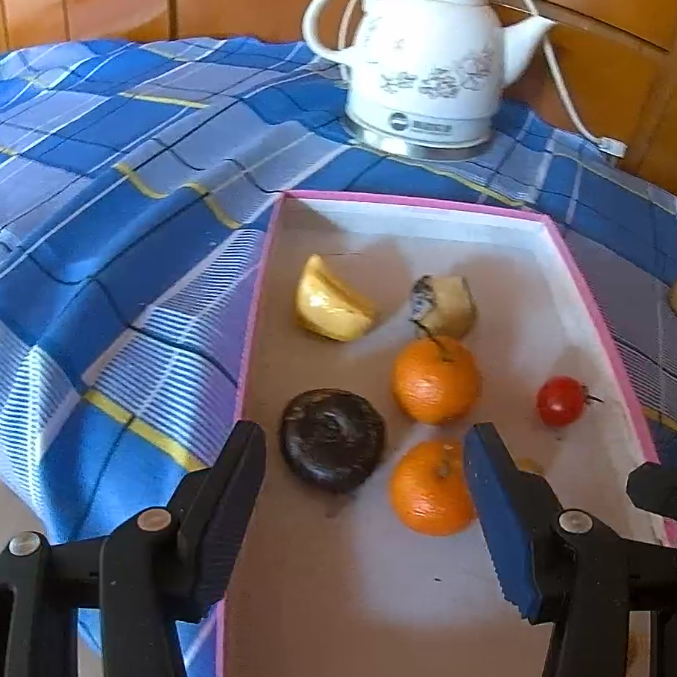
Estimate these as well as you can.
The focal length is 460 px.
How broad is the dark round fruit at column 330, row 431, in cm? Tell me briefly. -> About 4.3 cm across.
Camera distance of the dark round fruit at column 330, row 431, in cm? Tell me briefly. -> Maybe 18.1 cm.
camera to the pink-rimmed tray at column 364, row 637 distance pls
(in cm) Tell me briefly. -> Estimated at 14.4 cm.
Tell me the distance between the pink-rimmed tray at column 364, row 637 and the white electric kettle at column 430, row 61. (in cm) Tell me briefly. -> 39.5 cm
